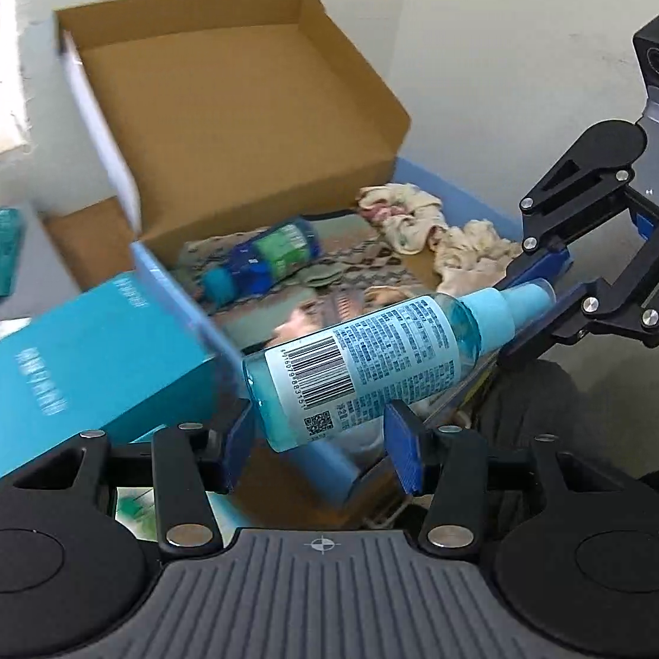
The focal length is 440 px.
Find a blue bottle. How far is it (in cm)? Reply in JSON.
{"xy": [314, 386], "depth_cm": 14.4}
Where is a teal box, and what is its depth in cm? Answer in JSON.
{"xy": [110, 363], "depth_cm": 20.6}
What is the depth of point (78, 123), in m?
0.415
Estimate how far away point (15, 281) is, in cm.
30.8
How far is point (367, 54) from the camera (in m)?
0.639
